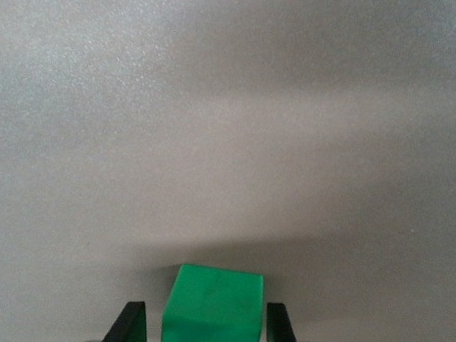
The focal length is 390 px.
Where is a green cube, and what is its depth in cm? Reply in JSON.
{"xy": [209, 335], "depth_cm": 13.3}
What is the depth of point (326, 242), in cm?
15.5
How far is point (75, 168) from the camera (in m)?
0.157
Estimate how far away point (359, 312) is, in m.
0.164
